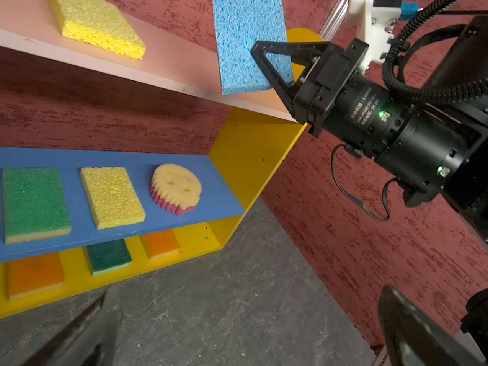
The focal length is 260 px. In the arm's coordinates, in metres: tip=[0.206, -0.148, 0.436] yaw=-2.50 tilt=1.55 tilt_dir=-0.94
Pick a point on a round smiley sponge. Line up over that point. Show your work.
Round smiley sponge: pixel (175, 187)
Going straight down, the gripper lands: below the picture
Error right in the picture ~ -0.023 m
Error up in the picture ~ 0.369 m
Picture right, in the arm's axes = (cos(yaw), sin(yaw)) = (cos(-2.50), sin(-2.50)) = (-0.801, -0.598)
Picture up, in the arm's axes = (-sin(yaw), cos(yaw)) = (0.598, -0.801)
Move = error right * picture right + error up * picture up = -0.023 * (-0.801, -0.598) + 0.369 * (0.598, -0.801) = (0.239, -0.282) m
Target = tip + move = (0.206, -0.148) + (0.239, -0.282) = (0.445, -0.430) m
Distance to move = sqrt(0.239**2 + (-0.282)**2) = 0.370 m
Lined up before the move (within 0.02 m)? 0.370 >= 0.02, so no
